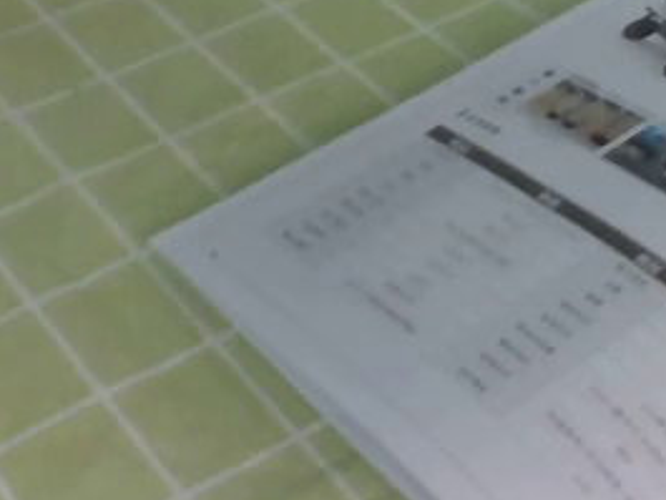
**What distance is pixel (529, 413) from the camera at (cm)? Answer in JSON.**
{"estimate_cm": 45.0}

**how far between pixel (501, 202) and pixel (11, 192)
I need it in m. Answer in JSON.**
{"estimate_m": 0.178}

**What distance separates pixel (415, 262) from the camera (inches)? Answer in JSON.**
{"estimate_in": 19.5}

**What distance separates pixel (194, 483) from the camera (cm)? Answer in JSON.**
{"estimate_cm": 46.0}

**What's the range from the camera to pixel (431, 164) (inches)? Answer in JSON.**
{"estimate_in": 21.1}

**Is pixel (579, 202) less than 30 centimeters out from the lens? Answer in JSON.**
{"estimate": false}

